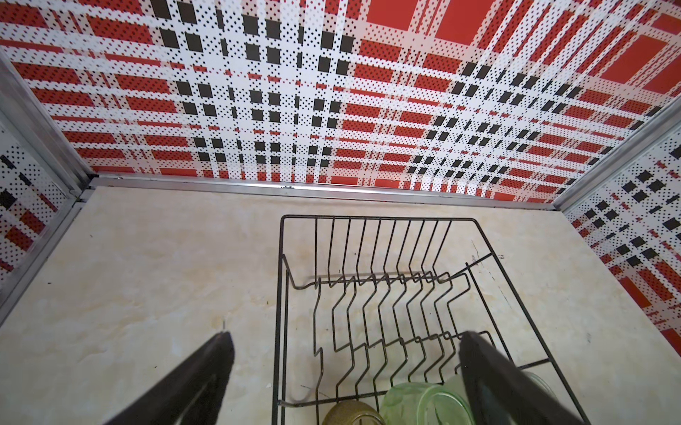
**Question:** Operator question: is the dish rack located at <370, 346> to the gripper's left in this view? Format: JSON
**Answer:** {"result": false}

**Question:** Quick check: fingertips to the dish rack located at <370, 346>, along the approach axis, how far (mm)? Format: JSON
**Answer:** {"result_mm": 176}

